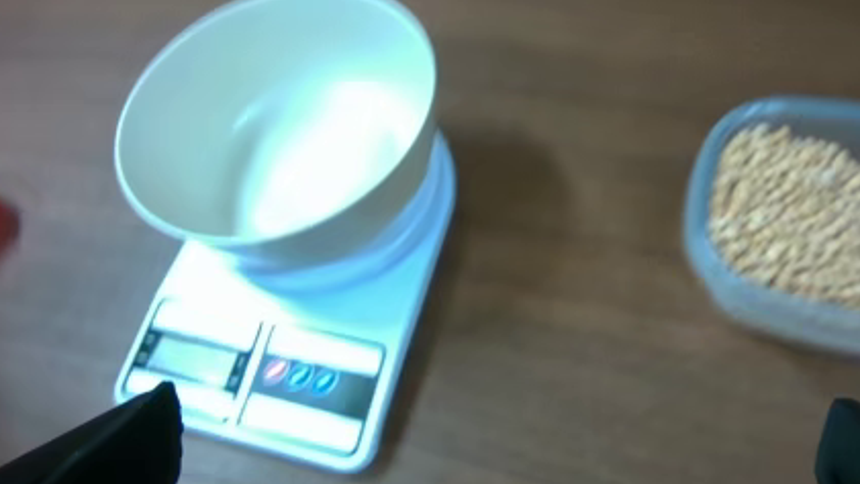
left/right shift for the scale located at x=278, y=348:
0.119 m left
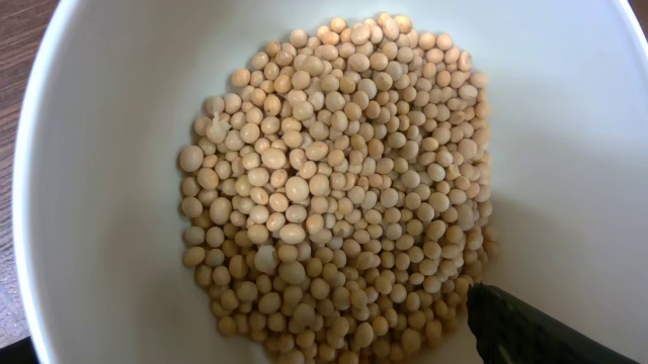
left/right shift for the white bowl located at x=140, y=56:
0.041 m left
